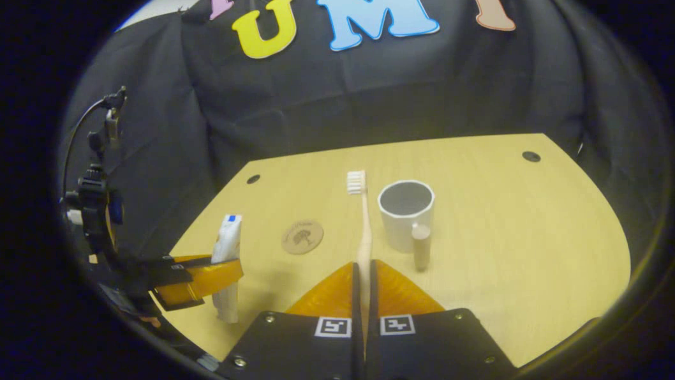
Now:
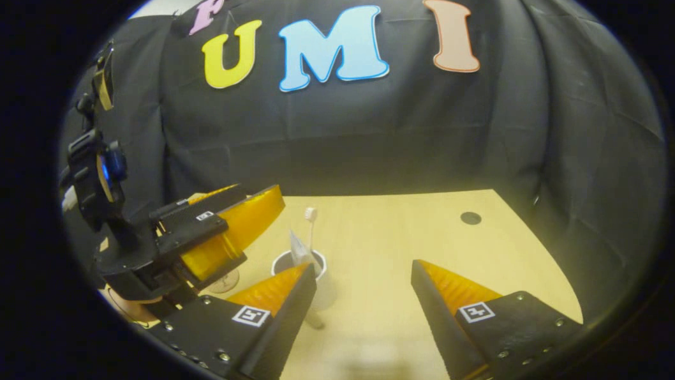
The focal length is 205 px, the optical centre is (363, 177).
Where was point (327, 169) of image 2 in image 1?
[390, 119]
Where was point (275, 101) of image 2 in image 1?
[328, 61]
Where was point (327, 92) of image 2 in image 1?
[382, 48]
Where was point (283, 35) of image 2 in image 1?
[322, 3]
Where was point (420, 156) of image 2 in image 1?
[476, 103]
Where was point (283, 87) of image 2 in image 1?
[334, 46]
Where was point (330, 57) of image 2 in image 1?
[378, 18]
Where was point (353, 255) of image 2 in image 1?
[438, 191]
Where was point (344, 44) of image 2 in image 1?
[389, 6]
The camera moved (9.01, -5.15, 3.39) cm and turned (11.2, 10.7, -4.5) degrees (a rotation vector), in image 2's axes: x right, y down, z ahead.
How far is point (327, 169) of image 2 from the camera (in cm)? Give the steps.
Match in image 1: (390, 119)
Lens distortion: too large to triangulate
Estimated depth ≈ 63.0 cm
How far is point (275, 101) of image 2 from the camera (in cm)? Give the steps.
Match in image 1: (328, 61)
Lens distortion: too large to triangulate
Estimated depth ≈ 57.3 cm
